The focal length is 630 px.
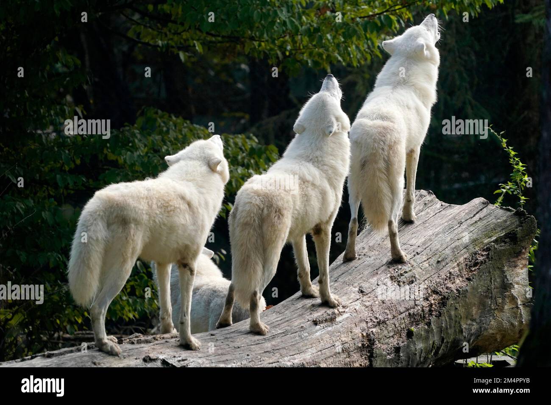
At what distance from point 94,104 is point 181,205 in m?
8.60

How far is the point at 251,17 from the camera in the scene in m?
8.58

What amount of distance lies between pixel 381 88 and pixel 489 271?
2.33 m

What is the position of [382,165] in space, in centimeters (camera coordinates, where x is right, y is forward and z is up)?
(106, 626, 37)

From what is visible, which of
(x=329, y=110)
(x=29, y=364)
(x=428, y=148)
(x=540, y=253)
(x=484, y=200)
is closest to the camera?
(x=540, y=253)

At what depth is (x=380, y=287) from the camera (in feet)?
20.3

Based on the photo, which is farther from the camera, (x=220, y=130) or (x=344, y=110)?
(x=220, y=130)

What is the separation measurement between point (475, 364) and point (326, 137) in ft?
10.3

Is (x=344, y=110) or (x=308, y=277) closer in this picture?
(x=308, y=277)

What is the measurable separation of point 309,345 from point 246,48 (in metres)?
6.10

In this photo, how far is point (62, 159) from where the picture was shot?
8172 millimetres

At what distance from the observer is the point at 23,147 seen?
8.67 metres

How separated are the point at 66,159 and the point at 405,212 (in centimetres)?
429

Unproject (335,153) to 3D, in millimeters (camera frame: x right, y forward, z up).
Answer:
(562, 5938, 455)

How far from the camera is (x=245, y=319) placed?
6480 millimetres

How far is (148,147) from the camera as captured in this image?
8945 millimetres

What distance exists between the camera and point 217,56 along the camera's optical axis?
45.0ft

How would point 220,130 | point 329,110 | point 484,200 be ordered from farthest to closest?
point 220,130
point 484,200
point 329,110

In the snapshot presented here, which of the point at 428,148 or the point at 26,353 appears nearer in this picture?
the point at 26,353

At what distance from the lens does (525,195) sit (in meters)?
13.6

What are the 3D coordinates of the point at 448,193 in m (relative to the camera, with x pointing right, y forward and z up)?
(4.18, 15.34, 0.22)

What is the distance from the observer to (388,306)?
602 centimetres

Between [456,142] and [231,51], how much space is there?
6.86 m
